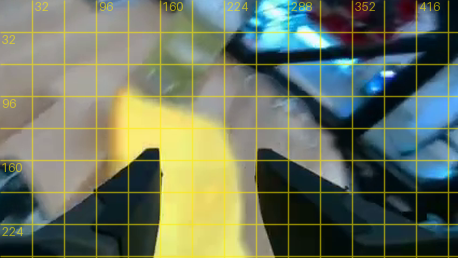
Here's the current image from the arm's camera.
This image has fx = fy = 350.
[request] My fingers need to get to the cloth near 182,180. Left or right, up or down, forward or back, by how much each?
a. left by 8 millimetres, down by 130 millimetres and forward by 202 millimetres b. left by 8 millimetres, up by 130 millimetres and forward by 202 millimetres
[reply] a
